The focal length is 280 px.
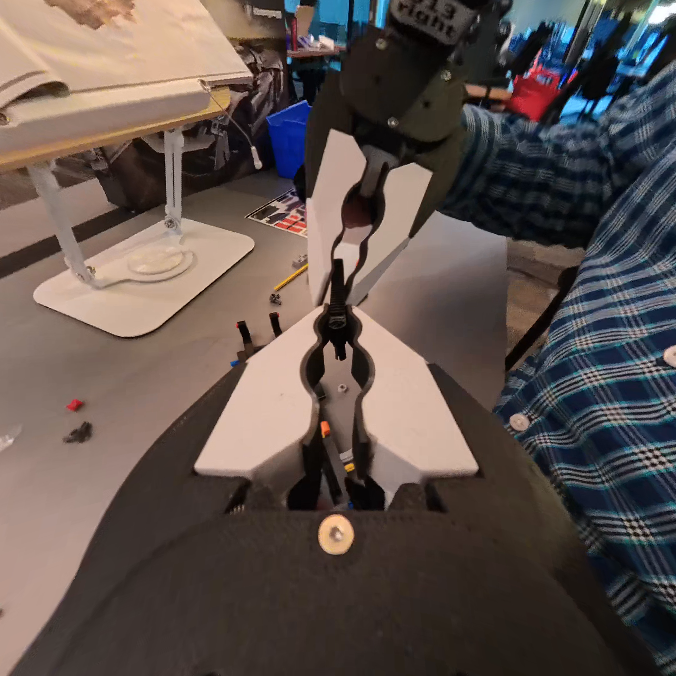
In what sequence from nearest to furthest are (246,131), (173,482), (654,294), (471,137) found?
(173,482) < (654,294) < (471,137) < (246,131)

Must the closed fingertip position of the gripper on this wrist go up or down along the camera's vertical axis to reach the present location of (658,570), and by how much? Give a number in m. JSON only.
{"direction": "down", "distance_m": 0.099}

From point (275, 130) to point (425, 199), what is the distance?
512 mm

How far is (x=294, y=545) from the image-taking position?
48mm

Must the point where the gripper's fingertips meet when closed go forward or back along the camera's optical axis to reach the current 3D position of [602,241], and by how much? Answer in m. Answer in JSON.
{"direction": "forward", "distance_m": 0.062}

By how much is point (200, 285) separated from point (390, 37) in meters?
0.294

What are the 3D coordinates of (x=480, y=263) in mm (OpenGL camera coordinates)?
(214, 112, -425)

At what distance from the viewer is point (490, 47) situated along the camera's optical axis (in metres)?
1.330

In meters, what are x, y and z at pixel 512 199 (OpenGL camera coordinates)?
(0.165, 0.131, -0.268)

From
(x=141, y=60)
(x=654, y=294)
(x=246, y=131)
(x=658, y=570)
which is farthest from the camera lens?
(x=246, y=131)

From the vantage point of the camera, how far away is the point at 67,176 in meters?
2.243

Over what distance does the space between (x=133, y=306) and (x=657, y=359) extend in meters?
0.420

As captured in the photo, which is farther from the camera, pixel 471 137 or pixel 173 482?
pixel 471 137

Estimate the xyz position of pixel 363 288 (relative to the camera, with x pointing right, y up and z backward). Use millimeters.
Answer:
(15, 29, -170)

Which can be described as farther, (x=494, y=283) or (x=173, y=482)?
(x=494, y=283)

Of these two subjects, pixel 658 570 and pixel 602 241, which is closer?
pixel 658 570

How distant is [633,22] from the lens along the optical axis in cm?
324.5

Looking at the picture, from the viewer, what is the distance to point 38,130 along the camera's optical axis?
19.2cm

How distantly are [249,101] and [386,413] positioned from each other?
66.8 cm

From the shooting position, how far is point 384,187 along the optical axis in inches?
6.50

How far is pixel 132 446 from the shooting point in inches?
8.70

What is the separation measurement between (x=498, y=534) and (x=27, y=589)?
26.1 cm

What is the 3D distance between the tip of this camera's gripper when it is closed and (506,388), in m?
0.174

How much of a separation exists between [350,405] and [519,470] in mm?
197

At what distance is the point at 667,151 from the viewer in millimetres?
191

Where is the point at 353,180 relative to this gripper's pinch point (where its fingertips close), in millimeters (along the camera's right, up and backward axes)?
(9, 75, -12)

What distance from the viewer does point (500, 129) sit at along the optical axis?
24.4 centimetres
